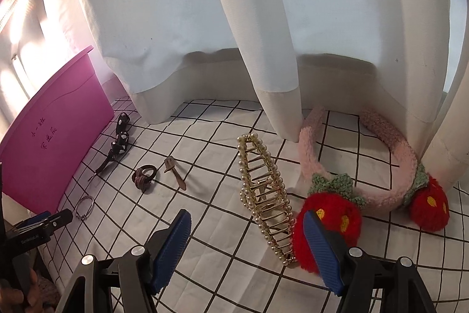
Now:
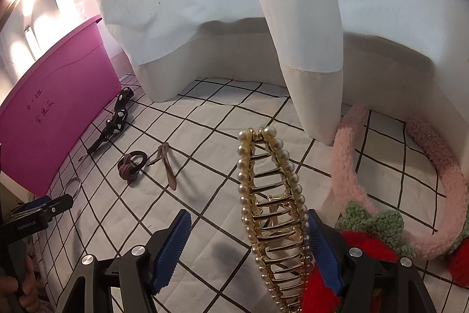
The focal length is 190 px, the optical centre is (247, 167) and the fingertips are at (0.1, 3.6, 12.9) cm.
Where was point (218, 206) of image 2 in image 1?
[221, 195]
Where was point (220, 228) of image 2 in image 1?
[225, 210]
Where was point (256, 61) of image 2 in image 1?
[233, 84]
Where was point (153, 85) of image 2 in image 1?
[150, 110]
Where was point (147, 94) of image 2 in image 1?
[143, 117]
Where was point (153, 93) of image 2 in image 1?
[150, 117]
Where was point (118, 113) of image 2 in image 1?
[121, 136]
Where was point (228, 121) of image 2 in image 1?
[218, 133]
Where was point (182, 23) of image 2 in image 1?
[170, 55]
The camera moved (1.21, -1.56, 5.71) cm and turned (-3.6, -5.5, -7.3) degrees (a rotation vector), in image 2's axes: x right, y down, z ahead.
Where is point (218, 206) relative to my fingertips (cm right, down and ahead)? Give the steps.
Same point in image 1: (221, 195)
Lens distortion: small
With the camera's turn undone = (221, 195) rotated by (3.6, 5.5, 7.3) degrees = (237, 180)
Shift in y = 180 - 206 = -26 px
Pixels from centre = 180 - 167 = 13 px
Depth = (focal length × move down - pixels from centre × move ahead) / shift = (190 × (-1.56) - 13 × 5.71) / (-26) = (-296.4 - 74.23) / (-26) = -370.63 / (-26) = 14.3 cm
Right of the camera = (x - centre x) × depth / focal length = (218 - 247) × 14.3 / 190 = -2.2 cm
Down from the camera = (y - centre y) × depth / focal length = (206 - 167) × 14.3 / 190 = 2.9 cm
Offset = (right, down, depth) - fingertips = (-2.2, 2.9, 14.3) - (0.1, 3.6, 12.9) = (-2.3, -0.7, 1.4) cm
If I closed now, would that point be between the fingertips? maybe
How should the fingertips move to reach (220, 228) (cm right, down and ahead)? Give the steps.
Same point in image 1: (225, 210)
Lens distortion: small
With the camera's turn undone = (225, 210) rotated by (3.6, 5.5, 7.3) degrees = (239, 195)
Shift in y = 195 - 228 = -33 px
Pixels from centre = 195 - 167 = 28 px
Depth = (focal length × move down - pixels from centre × move ahead) / shift = (190 × (-1.56) - 28 × 5.71) / (-33) = (-296.4 - 159.88) / (-33) = -456.28 / (-33) = 13.8 cm
Right of the camera ≈ -2.1 cm
Down from the camera ≈ 4.6 cm
Offset = (right, down, depth) - fingertips = (-2.1, 4.6, 13.8) - (0.1, 3.6, 12.9) = (-2.2, 1.0, 0.9) cm
If I closed now, would that point be between the fingertips? maybe
